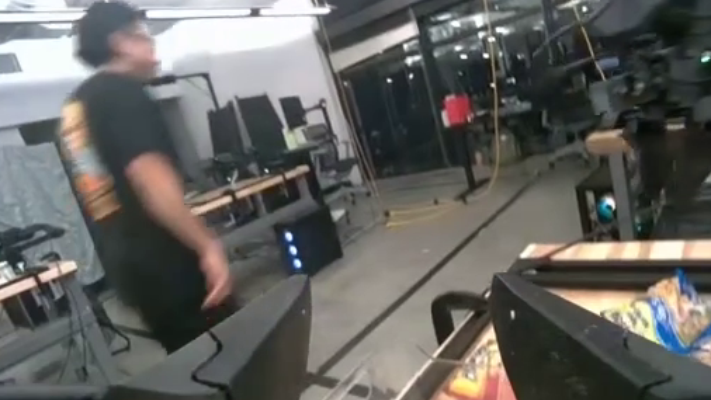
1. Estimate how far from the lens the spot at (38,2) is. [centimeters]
Depth: 411.1 cm.
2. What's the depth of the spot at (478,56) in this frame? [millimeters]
It's about 4778 mm away.
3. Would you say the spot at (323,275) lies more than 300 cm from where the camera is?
Yes.
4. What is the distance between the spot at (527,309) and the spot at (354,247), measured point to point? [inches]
Roughly 160.8 in in a straight line.
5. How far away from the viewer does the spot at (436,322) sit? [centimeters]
Estimated at 73.5 cm.
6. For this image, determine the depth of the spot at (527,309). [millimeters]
Depth: 86 mm.
